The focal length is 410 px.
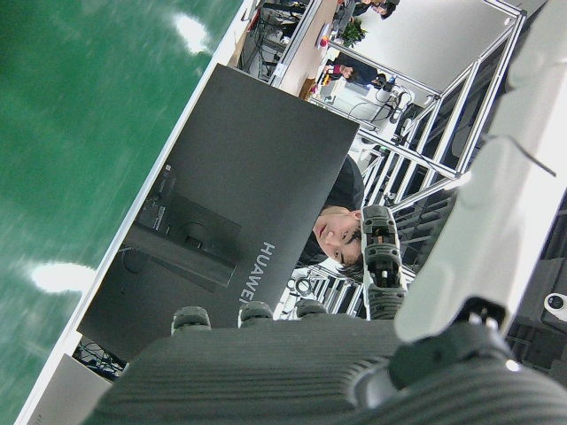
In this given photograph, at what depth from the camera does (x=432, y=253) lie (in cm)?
7.5

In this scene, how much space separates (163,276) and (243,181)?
0.208 meters

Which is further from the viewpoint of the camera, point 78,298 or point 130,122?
point 78,298

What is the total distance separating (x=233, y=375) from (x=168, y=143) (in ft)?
0.739

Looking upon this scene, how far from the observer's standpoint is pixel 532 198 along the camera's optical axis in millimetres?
68

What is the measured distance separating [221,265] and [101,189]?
1.240ft

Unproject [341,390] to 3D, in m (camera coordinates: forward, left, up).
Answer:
(0.074, -0.010, -0.032)

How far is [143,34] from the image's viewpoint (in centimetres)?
17.2

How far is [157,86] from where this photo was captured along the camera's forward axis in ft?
0.700

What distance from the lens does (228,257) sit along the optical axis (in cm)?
64.0

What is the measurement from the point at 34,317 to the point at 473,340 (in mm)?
208

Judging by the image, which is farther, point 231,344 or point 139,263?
point 139,263

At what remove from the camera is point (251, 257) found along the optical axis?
24.96 inches

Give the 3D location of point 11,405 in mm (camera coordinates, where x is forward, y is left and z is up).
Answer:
(225, 151, -105)

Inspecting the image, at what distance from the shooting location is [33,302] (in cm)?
19.2

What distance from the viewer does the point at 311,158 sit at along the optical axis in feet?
1.969

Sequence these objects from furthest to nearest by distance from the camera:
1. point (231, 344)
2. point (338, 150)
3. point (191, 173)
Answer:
1. point (191, 173)
2. point (338, 150)
3. point (231, 344)

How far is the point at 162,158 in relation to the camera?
0.280m

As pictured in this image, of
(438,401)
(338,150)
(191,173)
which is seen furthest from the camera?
(191,173)

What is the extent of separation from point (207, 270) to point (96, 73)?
440 millimetres

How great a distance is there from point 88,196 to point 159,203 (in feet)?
1.559

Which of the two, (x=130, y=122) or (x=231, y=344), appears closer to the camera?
(x=231, y=344)

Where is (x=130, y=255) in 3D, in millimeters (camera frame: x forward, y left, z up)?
(681, 255, -66)
